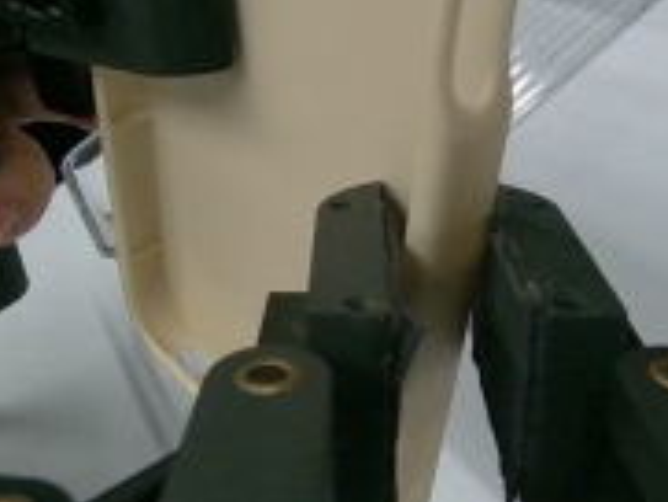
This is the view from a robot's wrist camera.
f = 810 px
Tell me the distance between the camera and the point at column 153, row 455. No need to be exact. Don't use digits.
Thirty-one centimetres

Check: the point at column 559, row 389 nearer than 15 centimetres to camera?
Yes

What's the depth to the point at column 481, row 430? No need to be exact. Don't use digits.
Twenty-four centimetres

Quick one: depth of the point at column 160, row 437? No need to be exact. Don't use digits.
Thirty-two centimetres

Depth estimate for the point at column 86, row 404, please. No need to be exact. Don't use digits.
Thirty-five centimetres

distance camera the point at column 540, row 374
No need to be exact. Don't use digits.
Seven centimetres

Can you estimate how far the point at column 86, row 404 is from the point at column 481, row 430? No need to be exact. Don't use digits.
Nineteen centimetres

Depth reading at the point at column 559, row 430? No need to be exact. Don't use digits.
Seven centimetres

